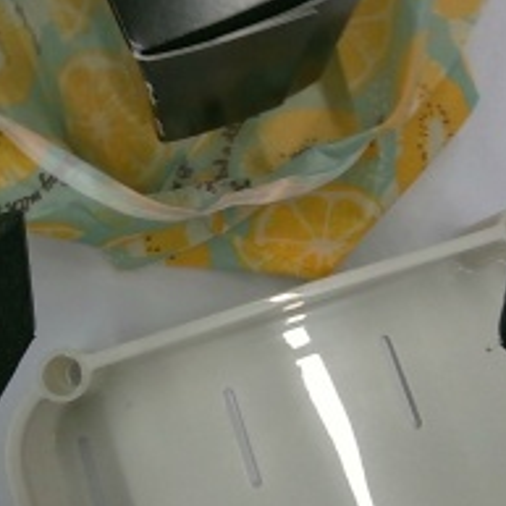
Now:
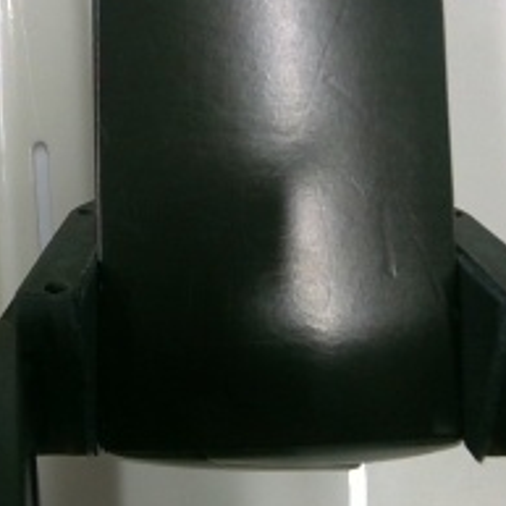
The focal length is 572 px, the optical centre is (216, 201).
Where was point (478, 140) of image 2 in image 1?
out of view
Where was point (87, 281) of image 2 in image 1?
on the gripper
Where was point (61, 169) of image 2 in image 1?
out of view
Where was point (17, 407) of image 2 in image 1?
on the gripper
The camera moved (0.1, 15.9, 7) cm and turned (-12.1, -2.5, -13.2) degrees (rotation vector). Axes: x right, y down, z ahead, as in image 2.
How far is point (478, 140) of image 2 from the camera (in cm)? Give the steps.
Match in image 1: out of view, so can't triangulate
Depth ≈ 15.1 cm
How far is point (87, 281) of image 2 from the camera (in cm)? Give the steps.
Match in image 1: it moves with the camera, so can't triangulate
Depth ≈ 7.7 cm
